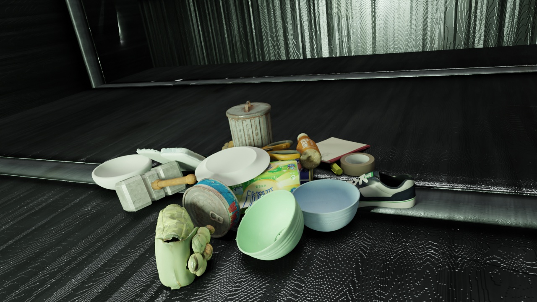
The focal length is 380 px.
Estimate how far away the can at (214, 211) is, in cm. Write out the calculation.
Edge pixels: (196, 183), (227, 232)
Actual size ≈ 13.0 cm
Size in pixels = sqrt((227 - 196)^2 + (232 - 183)^2) = 58 px
Distance = focal length * actual size / size in pixels = 380 * 13.0 / 58 = 85.2 cm
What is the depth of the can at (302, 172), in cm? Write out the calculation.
Edge pixels: (280, 160), (312, 179)
Actual size ≈ 10.2 cm
Size in pixels = sqrt((312 - 280)^2 + (179 - 160)^2) = 37 px
Distance = focal length * actual size / size in pixels = 380 * 10.2 / 37 = 104.8 cm
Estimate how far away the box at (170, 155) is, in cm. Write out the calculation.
Edge pixels: (137, 149), (196, 168)
Actual size ≈ 18.0 cm
Size in pixels = sqrt((196 - 137)^2 + (168 - 149)^2) = 62 px
Distance = focal length * actual size / size in pixels = 380 * 18.0 / 62 = 110.3 cm
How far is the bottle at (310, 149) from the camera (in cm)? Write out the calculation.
Edge pixels: (302, 133), (313, 168)
Actual size ≈ 10.4 cm
Size in pixels = sqrt((313 - 302)^2 + (168 - 133)^2) = 37 px
Distance = focal length * actual size / size in pixels = 380 * 10.4 / 37 = 106.8 cm
